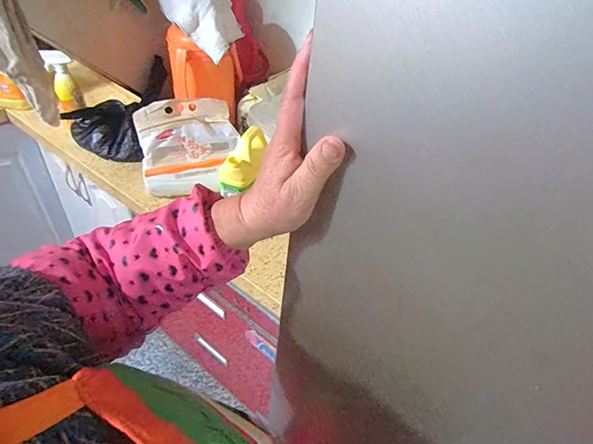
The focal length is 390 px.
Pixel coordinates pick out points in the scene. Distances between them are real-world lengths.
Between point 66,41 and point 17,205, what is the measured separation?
27.12 inches

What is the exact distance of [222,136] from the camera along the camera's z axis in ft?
3.558

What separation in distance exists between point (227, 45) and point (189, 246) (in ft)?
2.685

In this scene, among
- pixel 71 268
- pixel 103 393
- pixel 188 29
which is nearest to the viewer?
pixel 103 393

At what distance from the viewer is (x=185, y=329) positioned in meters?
1.711

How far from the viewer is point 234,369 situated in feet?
5.446

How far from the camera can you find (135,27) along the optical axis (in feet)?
3.698

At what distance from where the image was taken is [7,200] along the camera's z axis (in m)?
1.455

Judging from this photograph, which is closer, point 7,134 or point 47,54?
point 47,54

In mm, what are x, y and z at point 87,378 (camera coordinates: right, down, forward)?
(-124, 93, 233)

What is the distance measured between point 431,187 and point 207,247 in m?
0.472

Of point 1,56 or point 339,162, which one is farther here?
point 1,56

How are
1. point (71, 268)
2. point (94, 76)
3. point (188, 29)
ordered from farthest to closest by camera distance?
point (94, 76)
point (188, 29)
point (71, 268)

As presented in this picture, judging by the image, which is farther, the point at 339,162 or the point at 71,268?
the point at 71,268

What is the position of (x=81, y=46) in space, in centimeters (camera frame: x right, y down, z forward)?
(-64.9, -53.2, 118.0)

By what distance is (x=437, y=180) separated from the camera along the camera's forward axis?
2.261 ft

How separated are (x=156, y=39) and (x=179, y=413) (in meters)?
1.164

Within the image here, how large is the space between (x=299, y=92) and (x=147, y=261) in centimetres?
21.2

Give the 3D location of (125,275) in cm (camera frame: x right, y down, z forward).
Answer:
(-16.2, 5.1, 36.9)

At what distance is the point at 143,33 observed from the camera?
113.7 centimetres

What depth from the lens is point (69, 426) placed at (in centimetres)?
20.3

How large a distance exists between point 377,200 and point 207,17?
0.665 meters

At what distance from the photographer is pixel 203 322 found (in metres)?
1.728
